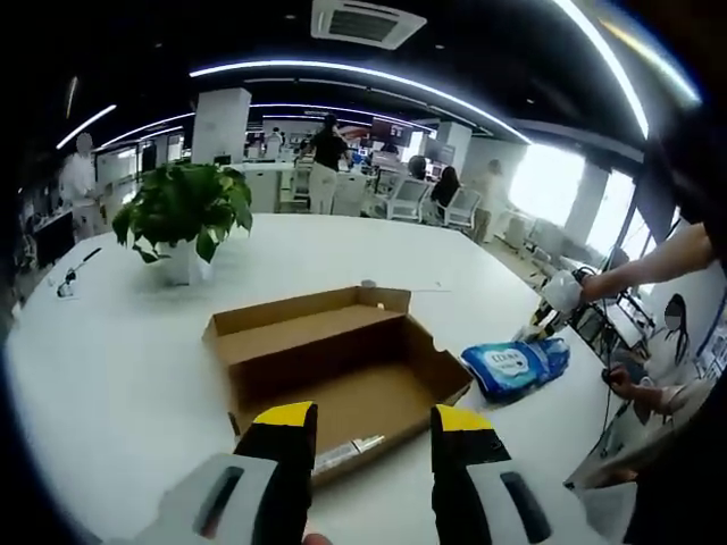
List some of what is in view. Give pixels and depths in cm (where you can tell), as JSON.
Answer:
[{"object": "blue wipes pack", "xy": [515, 366], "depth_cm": 38.2}, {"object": "shoe box", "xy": [337, 369], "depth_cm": 35.8}, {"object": "white counter", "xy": [125, 363]}, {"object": "potted plant", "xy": [181, 216], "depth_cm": 33.5}]

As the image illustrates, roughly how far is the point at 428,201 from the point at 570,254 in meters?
2.69

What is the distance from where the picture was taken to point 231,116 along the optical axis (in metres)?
3.26

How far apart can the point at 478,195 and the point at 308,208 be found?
219.5 cm

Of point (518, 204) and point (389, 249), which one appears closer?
point (389, 249)

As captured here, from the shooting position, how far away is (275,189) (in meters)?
2.66

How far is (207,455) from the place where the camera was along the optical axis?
0.20 metres

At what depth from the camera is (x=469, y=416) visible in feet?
0.30

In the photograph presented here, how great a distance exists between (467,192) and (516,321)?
255.9cm

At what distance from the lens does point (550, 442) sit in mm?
285

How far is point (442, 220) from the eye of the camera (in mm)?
2839

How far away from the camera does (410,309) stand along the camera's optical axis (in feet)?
1.82

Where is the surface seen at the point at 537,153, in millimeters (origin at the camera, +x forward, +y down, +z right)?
(3355, -2873, 3316)

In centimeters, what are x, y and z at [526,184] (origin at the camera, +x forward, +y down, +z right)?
(375.2, -225.6, 309.3)

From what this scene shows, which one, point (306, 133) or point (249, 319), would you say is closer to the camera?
point (249, 319)

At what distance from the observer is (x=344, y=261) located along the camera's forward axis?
0.69m

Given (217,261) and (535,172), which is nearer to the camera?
(217,261)

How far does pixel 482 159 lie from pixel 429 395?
597.4cm
